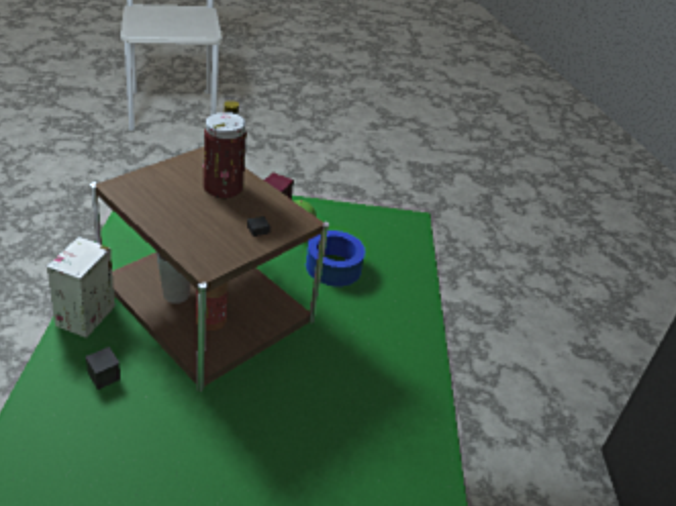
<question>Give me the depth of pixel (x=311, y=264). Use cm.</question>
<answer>127.3 cm.</answer>
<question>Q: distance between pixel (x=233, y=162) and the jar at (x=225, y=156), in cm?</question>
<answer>1.8 cm.</answer>
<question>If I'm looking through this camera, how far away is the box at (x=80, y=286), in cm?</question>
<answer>102.4 cm.</answer>
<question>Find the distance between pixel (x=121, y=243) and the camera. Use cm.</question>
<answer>128.5 cm.</answer>
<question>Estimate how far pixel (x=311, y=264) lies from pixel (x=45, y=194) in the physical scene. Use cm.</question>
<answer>172.2 cm.</answer>
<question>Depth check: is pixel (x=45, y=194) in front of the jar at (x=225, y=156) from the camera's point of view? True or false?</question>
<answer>False.</answer>
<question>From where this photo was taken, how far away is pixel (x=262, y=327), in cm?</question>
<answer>114.4 cm.</answer>
